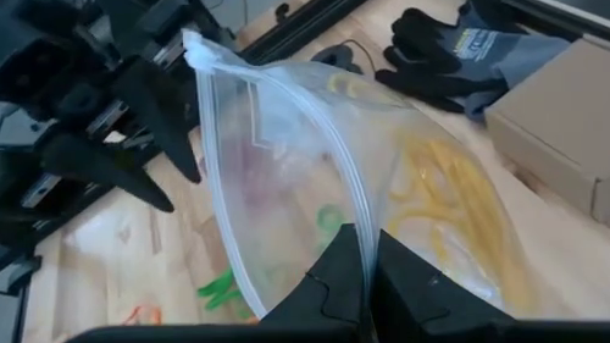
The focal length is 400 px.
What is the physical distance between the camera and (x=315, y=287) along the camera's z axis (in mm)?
69

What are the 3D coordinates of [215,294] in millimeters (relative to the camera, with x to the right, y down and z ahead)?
(-92, 128, 415)

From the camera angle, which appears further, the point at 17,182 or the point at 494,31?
the point at 494,31

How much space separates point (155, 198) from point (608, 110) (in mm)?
319

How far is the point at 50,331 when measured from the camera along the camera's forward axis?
1.673 feet

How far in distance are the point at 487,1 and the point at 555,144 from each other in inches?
8.65

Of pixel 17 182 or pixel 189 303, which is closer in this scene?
pixel 17 182

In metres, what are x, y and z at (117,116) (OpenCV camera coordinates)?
(-0.128, -0.038, 0.278)

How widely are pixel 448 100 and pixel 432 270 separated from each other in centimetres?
36.3

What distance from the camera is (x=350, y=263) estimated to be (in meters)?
0.079

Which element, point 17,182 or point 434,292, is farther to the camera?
point 17,182

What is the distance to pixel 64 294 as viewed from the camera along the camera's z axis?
54.0 centimetres

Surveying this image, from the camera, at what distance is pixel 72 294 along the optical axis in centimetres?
53.1

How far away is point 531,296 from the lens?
0.273 m

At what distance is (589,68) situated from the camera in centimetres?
29.6

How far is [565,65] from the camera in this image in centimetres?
30.9

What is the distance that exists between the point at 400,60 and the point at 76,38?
337 mm
